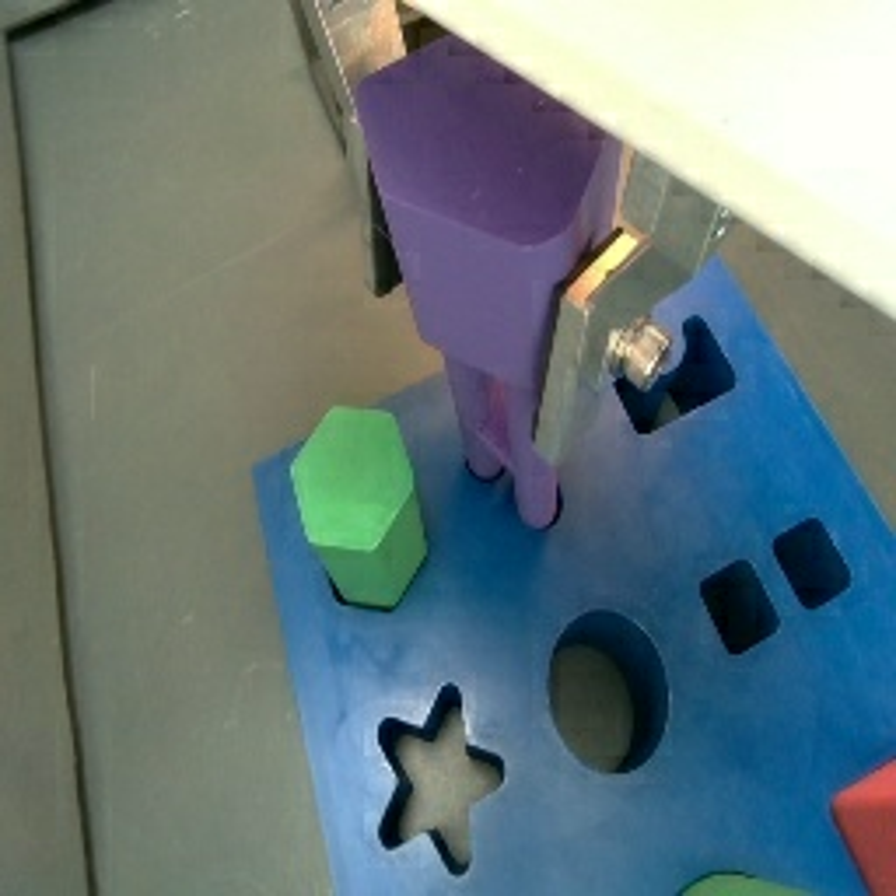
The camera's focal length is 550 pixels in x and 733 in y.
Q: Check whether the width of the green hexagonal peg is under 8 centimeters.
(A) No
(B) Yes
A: B
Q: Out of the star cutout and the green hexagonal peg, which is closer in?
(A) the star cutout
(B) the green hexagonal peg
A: B
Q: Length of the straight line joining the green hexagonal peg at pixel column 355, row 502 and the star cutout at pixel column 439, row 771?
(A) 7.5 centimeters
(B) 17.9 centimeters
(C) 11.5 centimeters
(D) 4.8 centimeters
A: C
